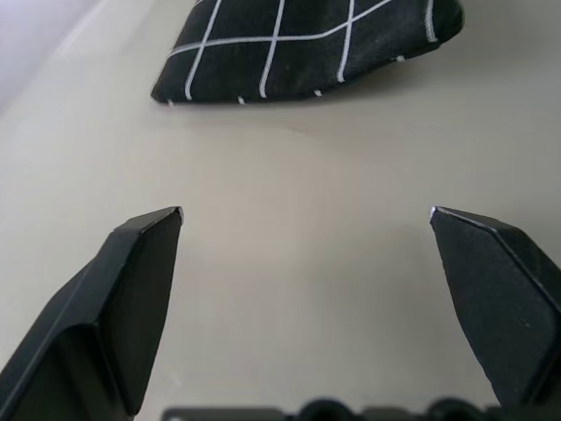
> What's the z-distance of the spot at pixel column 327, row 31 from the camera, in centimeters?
15.6 cm
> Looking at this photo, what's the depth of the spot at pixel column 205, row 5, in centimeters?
19.0 cm
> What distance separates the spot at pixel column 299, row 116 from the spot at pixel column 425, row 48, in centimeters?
5.6 cm
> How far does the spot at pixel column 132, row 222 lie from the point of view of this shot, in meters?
0.086 m
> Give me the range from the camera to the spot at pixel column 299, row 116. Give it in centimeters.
16.2 cm
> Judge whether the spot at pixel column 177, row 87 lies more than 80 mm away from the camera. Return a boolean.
true
